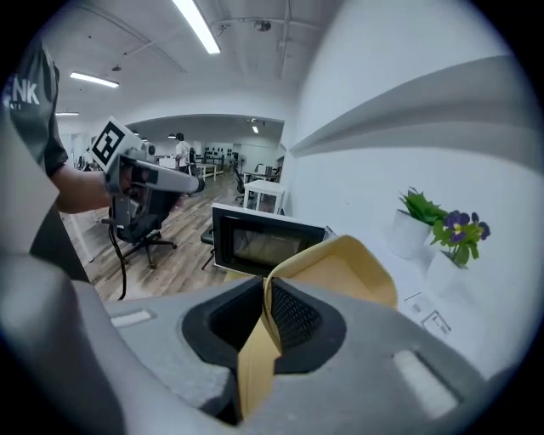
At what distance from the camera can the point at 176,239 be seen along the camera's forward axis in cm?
159.8

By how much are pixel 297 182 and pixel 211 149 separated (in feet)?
13.170

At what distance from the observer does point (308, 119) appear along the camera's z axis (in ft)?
4.274

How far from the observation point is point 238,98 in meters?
2.245

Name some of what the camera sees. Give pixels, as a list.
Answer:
- swivel chair (140,227)

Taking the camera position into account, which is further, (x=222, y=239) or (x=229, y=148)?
(x=229, y=148)

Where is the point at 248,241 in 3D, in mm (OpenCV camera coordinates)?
(-72, 88, 409)

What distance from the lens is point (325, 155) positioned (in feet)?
3.794

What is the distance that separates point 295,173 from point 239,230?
2.288m

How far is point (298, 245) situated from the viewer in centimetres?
39.2

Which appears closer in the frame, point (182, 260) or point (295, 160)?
point (182, 260)

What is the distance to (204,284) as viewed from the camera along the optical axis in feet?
3.686

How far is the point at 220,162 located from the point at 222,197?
6.289 ft

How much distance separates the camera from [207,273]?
4.092ft

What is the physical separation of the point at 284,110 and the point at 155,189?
3.209 m

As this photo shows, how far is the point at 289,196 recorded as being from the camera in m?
2.703

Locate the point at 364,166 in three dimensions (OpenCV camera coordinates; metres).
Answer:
(0.536, -0.274, 0.621)

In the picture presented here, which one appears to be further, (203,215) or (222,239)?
(203,215)
